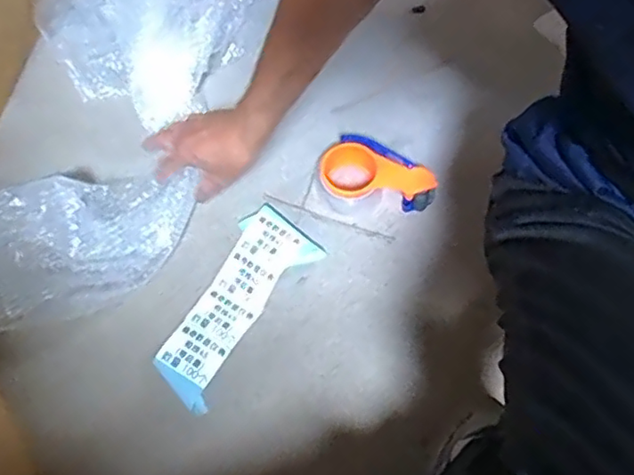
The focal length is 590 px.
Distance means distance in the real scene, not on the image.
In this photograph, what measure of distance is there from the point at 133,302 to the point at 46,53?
46.4cm

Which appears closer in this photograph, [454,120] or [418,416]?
[418,416]

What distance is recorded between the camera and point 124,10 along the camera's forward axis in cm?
89.1

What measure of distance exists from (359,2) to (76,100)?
62.3 cm

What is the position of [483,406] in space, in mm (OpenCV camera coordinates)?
(212, 215, 750)

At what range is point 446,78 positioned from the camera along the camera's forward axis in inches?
37.34

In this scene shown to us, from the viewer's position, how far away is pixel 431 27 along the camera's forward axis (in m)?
0.97

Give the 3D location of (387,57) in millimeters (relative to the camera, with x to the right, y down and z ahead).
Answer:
(115, -293, 962)

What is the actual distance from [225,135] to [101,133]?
15.99 inches

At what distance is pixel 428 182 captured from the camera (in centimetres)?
80.7

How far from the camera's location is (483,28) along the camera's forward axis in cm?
96.0

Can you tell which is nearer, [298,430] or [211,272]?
[298,430]

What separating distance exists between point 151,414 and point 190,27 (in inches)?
21.34

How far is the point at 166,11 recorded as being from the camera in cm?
82.8

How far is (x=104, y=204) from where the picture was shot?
0.79 meters

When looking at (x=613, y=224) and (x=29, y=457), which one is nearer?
(x=613, y=224)

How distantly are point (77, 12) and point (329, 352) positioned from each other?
0.69 metres

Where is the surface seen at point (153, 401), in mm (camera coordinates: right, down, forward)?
(-218, 219, 789)

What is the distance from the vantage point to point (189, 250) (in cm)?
84.0

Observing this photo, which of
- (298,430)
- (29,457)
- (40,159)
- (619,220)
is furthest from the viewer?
(40,159)

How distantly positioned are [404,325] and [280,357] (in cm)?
17.0

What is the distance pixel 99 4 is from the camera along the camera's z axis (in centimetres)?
94.9

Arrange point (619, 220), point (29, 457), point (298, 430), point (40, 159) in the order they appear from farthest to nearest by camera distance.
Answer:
point (40, 159)
point (29, 457)
point (298, 430)
point (619, 220)
